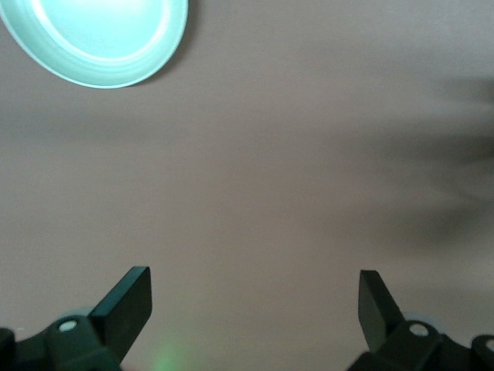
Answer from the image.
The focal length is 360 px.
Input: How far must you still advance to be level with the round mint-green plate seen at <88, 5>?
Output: 9.6 inches.
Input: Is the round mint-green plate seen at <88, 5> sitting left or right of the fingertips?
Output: Left.
